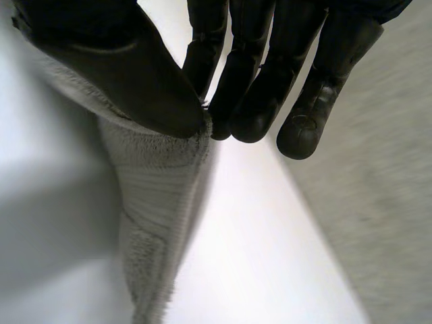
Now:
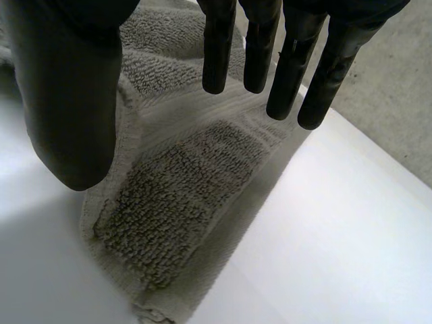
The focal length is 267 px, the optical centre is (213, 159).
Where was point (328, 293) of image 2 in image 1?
out of view
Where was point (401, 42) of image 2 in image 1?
[349, 135]
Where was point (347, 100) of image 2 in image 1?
[294, 164]
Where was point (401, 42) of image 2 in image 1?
[348, 135]
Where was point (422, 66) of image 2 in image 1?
[357, 161]
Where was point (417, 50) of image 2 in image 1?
[357, 147]
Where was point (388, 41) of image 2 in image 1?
[339, 130]
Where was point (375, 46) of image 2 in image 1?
[329, 130]
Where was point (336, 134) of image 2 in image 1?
[272, 192]
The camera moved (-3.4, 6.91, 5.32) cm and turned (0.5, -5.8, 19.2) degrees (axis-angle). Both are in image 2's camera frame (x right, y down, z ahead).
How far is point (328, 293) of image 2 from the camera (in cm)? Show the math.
Same point in image 1: out of view, so can't triangulate
Depth by eye ≈ 20.4 cm
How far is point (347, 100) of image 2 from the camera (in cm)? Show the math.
Same point in image 1: (294, 164)
Lens distortion: small
Without the rotation = (294, 164) rotated by (-0.5, 5.8, -19.2) degrees = (321, 134)
Parallax in y = 134 - 100 = 34 px
Pixels from centre = 134 - 159 = -25 px
Depth = (focal length * move down - pixels from centre * move ahead) / parallax = (267 * 6.91 - (-25) * 5.32) / 34 = (1844.97 - (-133)) / 34 = 1977.97 / 34 = 58.2 cm
